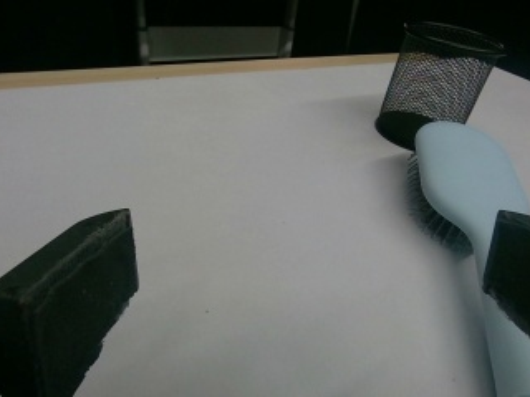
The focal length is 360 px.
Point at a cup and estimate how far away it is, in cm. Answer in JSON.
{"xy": [449, 55], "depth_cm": 29.2}
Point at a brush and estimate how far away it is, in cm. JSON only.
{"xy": [464, 176], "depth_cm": 24.0}
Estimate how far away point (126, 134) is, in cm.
29.3
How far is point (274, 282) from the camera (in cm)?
19.9
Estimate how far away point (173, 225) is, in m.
0.221
